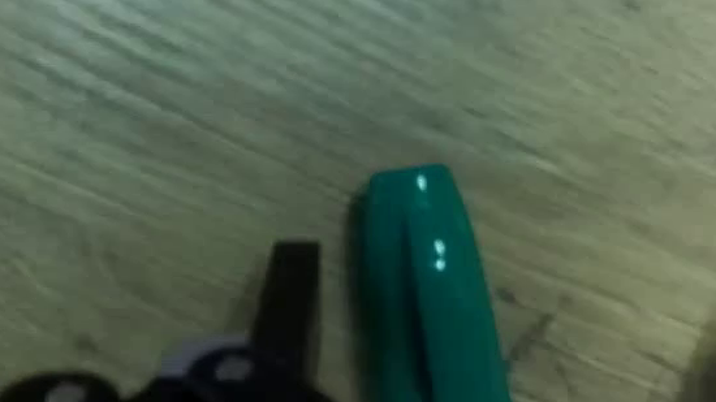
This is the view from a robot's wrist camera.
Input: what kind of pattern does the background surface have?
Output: streaky diagonal wood-like grain
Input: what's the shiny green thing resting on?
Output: it's lying on a surface with a wood-like grain.
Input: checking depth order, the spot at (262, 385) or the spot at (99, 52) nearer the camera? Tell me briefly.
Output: Closer: the spot at (262, 385)
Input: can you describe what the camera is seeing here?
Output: it's a blurry close-up looking down at a surface with a streaky, wood-like grain. a shiny green object comes up from the bottom edge, and some dark parts, possibly of the gripper, show at the lower left.
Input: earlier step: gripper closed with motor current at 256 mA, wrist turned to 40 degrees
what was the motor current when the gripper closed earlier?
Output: 256 mA
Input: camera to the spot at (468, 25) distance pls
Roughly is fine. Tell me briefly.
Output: Depth: 182 millimeters.
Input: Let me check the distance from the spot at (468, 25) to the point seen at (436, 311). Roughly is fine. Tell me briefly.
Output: Best guess: 57 millimeters.
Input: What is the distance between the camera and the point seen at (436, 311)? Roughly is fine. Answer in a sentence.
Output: I'd estimate 162 millimeters.
